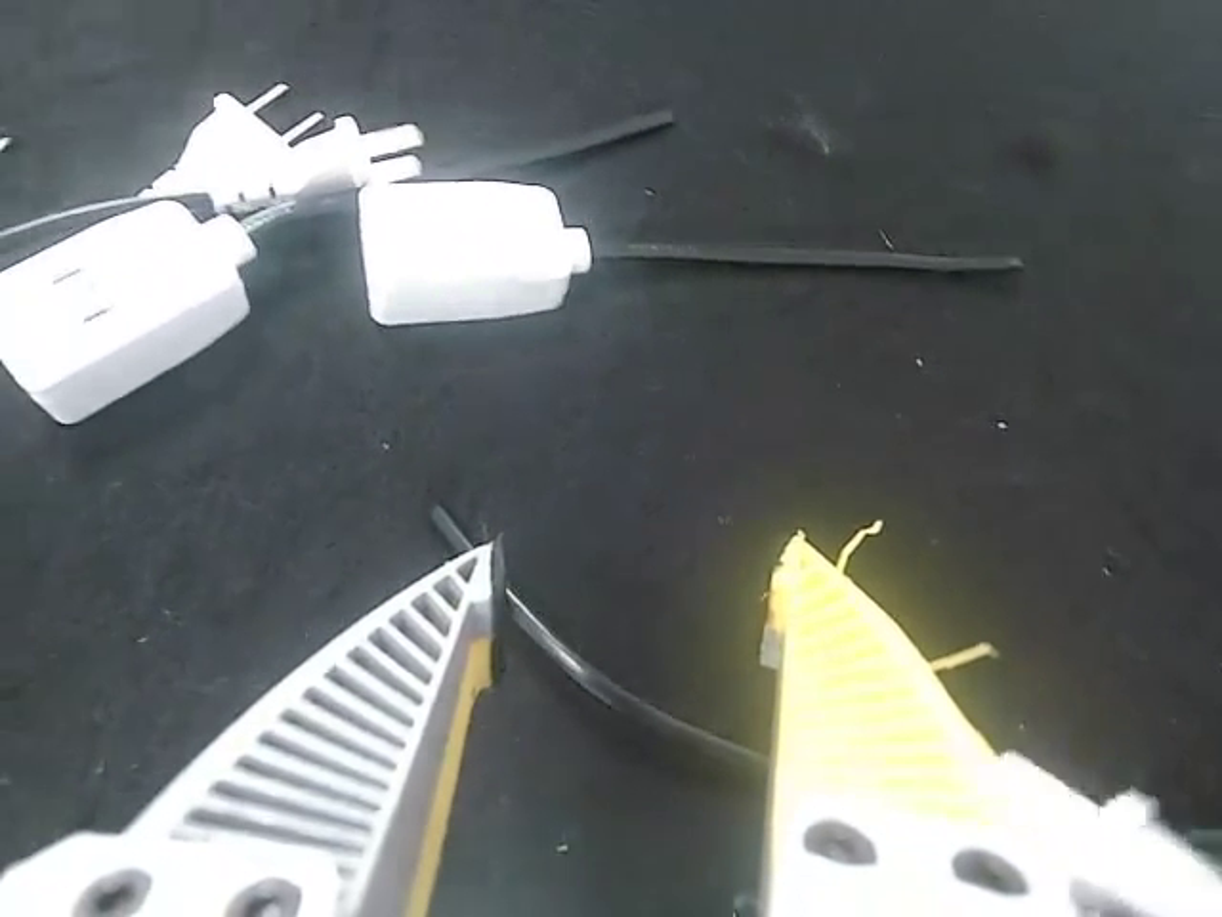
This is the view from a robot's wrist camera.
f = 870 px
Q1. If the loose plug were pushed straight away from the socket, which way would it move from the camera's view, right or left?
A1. left

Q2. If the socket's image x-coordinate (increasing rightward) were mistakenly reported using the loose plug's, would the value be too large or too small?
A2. too small

